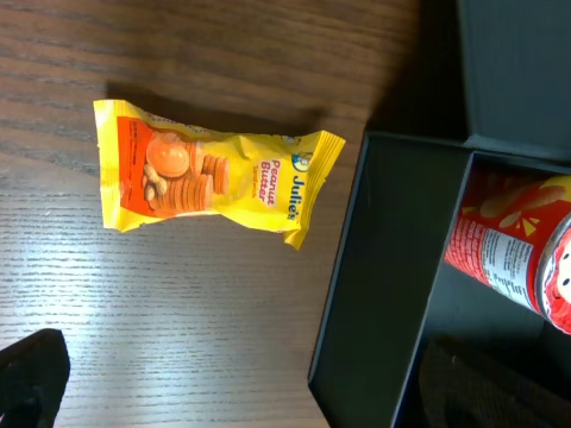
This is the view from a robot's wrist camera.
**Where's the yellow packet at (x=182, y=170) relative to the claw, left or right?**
left

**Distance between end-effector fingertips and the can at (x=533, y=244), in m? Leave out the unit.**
0.16

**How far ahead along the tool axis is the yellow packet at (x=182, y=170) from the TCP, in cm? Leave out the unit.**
10

